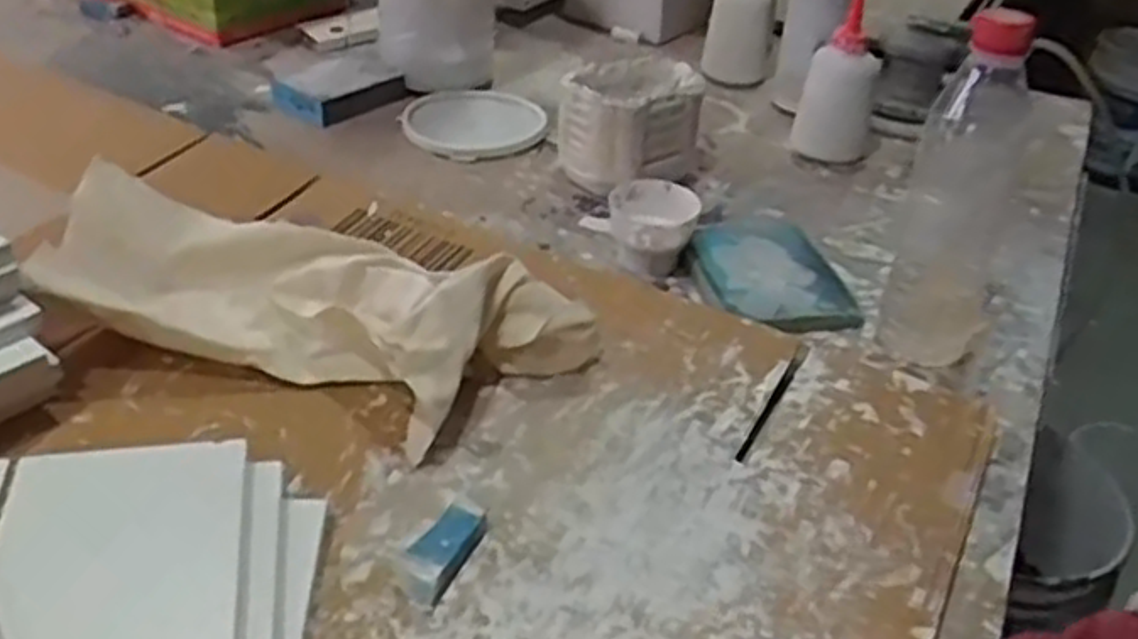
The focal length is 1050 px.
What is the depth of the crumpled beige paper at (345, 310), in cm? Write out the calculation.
Edges: (92, 160), (569, 372)
Actual span ≈ 30.9 cm
Span in the image = √((569 − 92)² + (372 − 160)²) = 522 px
Depth = focal length × actual span / span in the image = 1050 × 30.9 / 522 = 62.2 cm
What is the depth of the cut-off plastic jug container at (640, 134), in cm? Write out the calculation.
Edges: (557, 125), (699, 125)
Actual span ≈ 11.6 cm
Span in the image = 699 − 557 = 142 px
Depth = focal length × actual span / span in the image = 1050 × 11.6 / 142 = 85.8 cm
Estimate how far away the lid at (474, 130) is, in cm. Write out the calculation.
Edges: (400, 125), (547, 125)
Actual span ≈ 13.2 cm
Span in the image = 547 − 400 = 147 px
Depth = focal length × actual span / span in the image = 1050 × 13.2 / 147 = 94.3 cm
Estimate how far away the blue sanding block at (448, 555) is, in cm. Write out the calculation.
Edges: (469, 505), (408, 594)
Actual span ≈ 5.2 cm
Span in the image = √((469 − 408)² + (594 − 505)²) = 108 px
Depth = focal length × actual span / span in the image = 1050 × 5.2 / 108 = 50.6 cm
